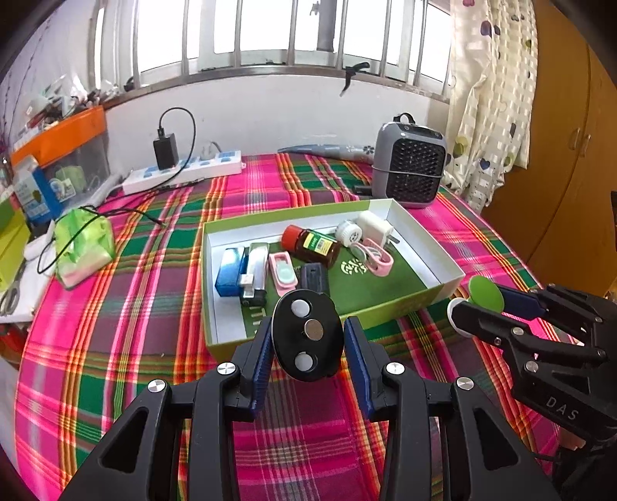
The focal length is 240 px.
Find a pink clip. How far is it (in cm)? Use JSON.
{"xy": [367, 253], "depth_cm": 24.3}
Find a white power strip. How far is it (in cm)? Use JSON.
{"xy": [226, 164], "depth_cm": 39.5}
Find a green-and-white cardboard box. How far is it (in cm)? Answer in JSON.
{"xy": [434, 265], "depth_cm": 24.6}
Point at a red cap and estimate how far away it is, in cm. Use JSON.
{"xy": [292, 232], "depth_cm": 23.9}
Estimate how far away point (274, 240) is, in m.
0.271
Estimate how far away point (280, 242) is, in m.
0.269
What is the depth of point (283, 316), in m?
0.107
